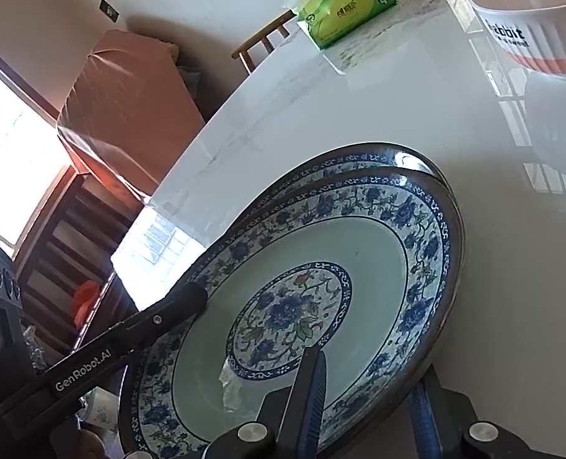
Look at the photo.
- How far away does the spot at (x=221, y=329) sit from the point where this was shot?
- 21.6 cm.
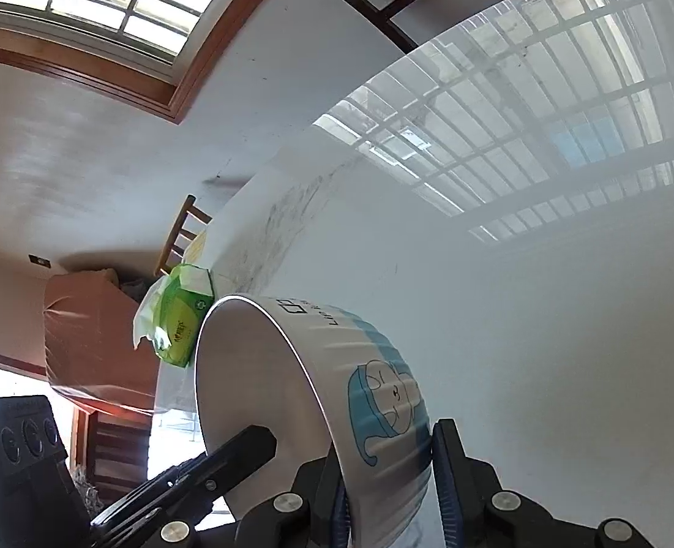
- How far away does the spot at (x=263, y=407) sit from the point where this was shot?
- 17.4 cm.
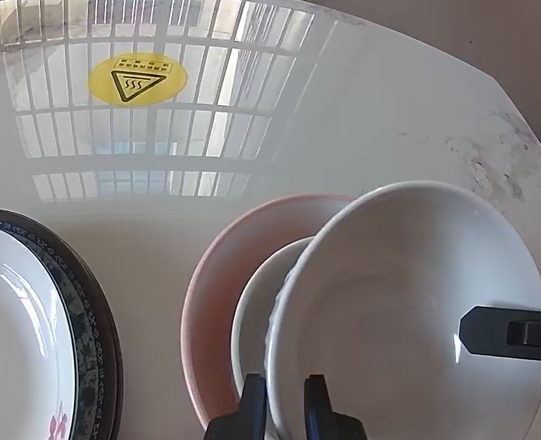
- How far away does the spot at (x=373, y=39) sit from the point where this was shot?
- 55.4 cm.
